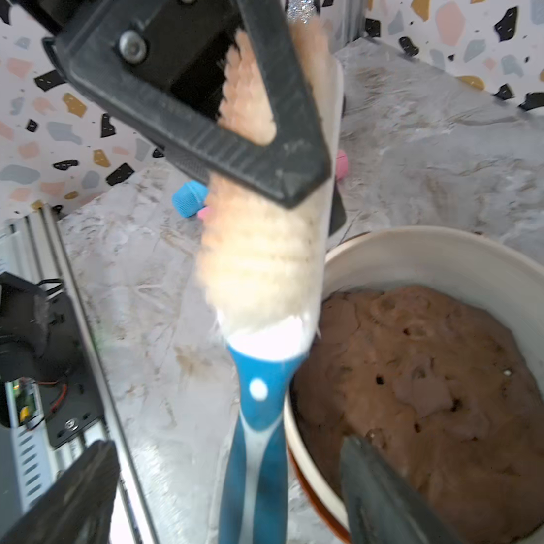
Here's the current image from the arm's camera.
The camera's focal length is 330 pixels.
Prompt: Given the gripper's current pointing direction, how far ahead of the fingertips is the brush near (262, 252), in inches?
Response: 0.7 in

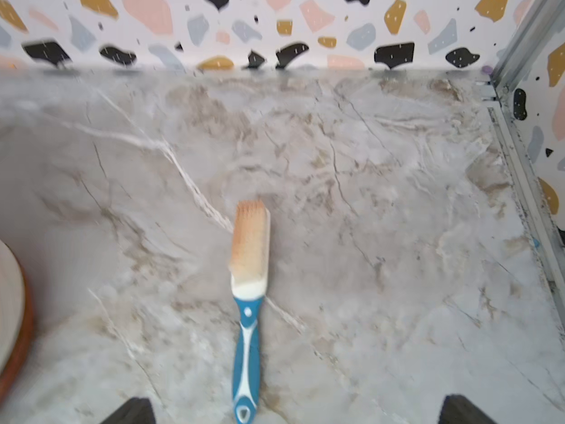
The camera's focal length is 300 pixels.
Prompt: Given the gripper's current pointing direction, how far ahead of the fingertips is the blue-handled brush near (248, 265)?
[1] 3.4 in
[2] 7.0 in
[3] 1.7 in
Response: 2

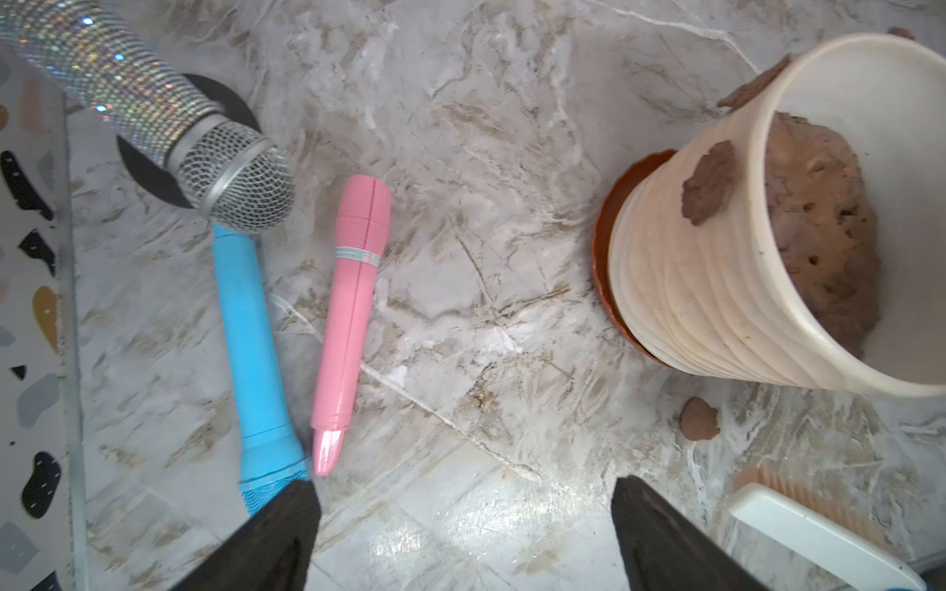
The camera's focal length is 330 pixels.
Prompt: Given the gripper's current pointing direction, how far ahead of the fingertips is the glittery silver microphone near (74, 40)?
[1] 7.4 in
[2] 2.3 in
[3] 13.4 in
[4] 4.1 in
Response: 4

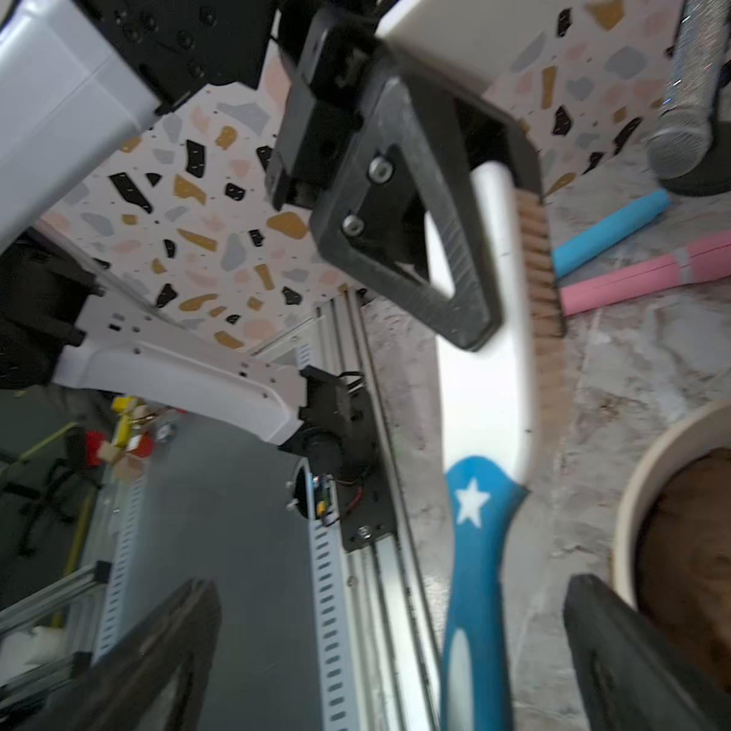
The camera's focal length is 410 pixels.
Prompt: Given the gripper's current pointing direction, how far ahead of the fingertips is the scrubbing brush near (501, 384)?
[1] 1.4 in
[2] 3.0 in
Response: 1

